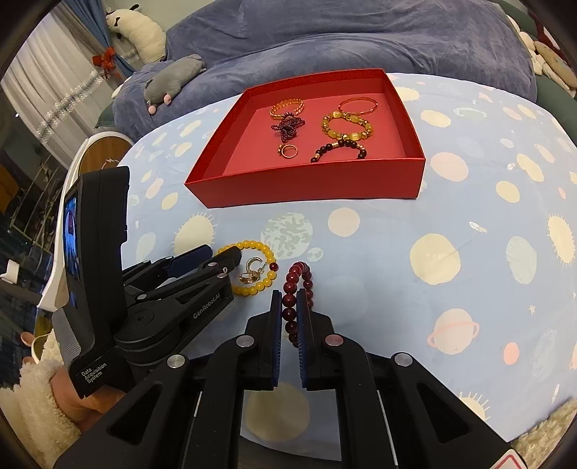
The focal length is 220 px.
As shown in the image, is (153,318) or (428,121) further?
(428,121)

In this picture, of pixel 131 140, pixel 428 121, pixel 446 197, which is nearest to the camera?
pixel 446 197

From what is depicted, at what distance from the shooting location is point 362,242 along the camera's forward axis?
0.606 ft

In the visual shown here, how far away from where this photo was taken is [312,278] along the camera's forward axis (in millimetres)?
184

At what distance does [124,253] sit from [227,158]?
0.737 feet

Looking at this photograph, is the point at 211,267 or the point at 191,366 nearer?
the point at 191,366

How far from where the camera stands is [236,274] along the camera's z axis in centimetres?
20.7

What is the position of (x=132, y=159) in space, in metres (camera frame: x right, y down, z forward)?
(-0.454, -0.241, 0.497)

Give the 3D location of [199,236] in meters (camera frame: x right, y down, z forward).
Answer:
(-0.106, -0.007, 0.247)

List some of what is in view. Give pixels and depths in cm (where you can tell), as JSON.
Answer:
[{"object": "yellow bead bracelet", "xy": [258, 267]}, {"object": "dark red bead bracelet", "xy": [301, 280]}, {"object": "red tray", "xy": [310, 184], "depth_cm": 19.9}]

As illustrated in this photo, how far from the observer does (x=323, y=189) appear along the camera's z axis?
0.20 metres

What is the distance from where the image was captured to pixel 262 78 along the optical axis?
720mm

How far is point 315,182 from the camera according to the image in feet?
0.64

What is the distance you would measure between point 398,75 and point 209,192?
42.9 cm

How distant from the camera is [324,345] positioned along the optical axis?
0.242 feet

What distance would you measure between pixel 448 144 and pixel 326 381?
0.29m

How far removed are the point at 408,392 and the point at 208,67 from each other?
162.1 centimetres

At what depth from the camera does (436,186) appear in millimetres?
185
